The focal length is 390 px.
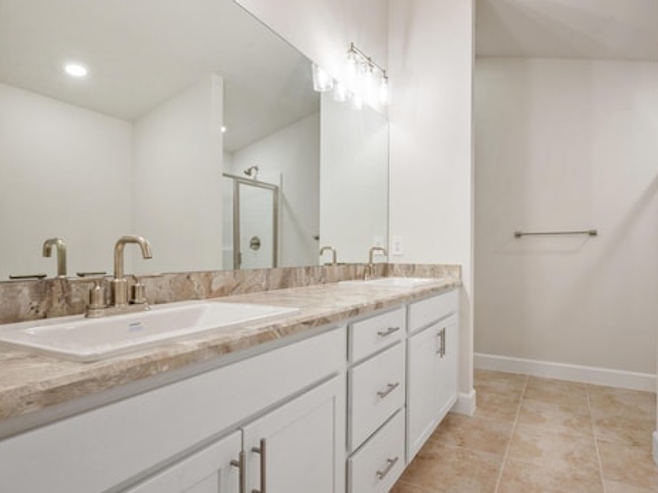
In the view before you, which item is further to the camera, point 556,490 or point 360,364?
point 556,490

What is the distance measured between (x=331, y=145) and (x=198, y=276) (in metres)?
1.03

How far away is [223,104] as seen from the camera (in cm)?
143

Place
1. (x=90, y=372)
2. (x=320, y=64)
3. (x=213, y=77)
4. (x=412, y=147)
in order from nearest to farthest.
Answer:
(x=90, y=372) < (x=213, y=77) < (x=320, y=64) < (x=412, y=147)

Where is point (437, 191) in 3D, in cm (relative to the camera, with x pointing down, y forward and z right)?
(-34, 232, 66)

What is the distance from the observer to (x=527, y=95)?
2869mm

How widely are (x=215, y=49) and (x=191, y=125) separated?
0.98 ft

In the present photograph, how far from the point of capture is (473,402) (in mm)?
2267

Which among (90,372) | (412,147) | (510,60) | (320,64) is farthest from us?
(510,60)

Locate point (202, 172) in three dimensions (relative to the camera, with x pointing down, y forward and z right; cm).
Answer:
(-24, 135, -40)

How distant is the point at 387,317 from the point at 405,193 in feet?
4.12

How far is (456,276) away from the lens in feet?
7.32

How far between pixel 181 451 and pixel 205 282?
0.72m

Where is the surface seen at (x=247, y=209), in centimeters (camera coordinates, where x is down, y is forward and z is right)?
(-14, 155, -30)

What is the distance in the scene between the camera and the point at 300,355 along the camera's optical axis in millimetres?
950

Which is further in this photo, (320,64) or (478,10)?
(478,10)

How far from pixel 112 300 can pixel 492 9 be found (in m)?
2.71

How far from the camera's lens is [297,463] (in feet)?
3.07

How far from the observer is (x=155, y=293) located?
3.95 ft

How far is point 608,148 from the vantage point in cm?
259

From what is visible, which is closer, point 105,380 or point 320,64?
point 105,380

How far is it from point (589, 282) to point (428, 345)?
5.69 ft

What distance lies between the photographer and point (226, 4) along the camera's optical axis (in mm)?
1409
